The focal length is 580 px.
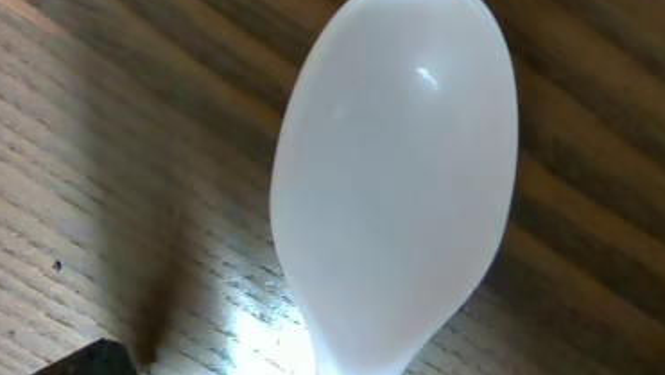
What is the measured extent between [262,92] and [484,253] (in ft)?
0.133

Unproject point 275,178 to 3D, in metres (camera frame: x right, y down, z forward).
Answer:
(-0.008, -0.001, 0.087)

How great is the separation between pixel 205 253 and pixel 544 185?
54 mm

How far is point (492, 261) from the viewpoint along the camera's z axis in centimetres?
9.0

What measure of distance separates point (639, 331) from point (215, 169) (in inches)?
2.84

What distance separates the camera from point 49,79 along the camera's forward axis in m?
0.091

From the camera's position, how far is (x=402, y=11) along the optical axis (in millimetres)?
76

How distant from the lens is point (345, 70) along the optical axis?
80mm

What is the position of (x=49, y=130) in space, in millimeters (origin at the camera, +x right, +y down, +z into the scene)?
(-43, -9, 94)

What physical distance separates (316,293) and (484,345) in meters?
0.030

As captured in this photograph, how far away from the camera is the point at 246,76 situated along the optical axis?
0.283 feet

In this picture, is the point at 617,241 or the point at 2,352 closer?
the point at 617,241

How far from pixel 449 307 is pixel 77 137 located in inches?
2.45

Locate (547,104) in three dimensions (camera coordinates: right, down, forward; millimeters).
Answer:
(31, -12, 81)

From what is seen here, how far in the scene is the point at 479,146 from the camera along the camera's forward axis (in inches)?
3.14

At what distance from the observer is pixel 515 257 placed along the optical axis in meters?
0.089

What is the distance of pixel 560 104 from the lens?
0.264ft

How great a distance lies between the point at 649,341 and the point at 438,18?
0.062m

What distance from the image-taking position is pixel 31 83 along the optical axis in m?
0.092

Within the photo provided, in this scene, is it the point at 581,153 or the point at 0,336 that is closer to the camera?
the point at 581,153

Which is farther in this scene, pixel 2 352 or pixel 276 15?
pixel 2 352
